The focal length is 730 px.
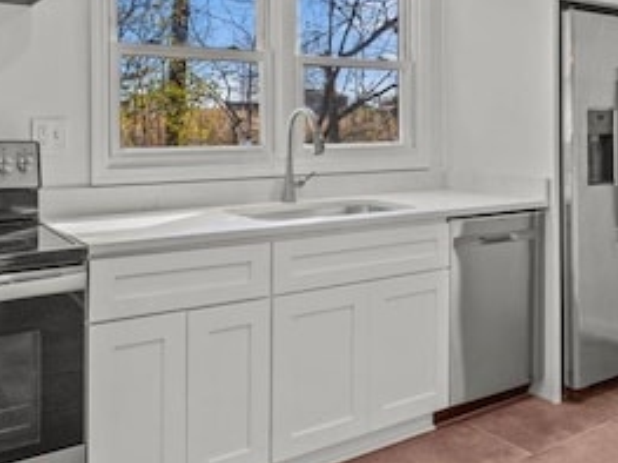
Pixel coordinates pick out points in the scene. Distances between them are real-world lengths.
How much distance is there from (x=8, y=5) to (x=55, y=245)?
3.14 ft

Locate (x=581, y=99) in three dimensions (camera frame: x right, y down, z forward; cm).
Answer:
(122, -59, 322)

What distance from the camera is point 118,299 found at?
2.24 meters

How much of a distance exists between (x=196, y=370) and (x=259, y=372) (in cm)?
24

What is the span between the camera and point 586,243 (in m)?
3.32

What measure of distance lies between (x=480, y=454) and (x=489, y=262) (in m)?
0.77

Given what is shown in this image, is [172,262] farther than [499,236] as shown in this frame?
No

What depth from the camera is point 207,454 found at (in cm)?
246

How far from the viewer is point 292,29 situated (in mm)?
3242

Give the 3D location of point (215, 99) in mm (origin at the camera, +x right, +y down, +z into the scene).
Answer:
(-409, -580, 3160)

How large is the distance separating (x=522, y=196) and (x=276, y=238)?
1434mm

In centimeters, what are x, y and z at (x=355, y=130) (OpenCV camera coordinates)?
(24, -51, 364)

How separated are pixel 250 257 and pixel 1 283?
31.5 inches

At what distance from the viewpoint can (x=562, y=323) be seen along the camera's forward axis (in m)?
3.36

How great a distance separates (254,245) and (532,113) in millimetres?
1591

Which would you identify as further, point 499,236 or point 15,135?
point 499,236

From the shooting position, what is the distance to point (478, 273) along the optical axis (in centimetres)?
316

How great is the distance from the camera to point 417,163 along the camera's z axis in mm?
3737

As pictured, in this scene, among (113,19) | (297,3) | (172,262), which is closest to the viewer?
(172,262)

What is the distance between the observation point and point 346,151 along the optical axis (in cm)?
350

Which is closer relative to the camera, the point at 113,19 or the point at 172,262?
the point at 172,262

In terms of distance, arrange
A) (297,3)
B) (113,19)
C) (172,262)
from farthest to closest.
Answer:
(297,3)
(113,19)
(172,262)

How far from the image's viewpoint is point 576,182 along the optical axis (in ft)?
10.7
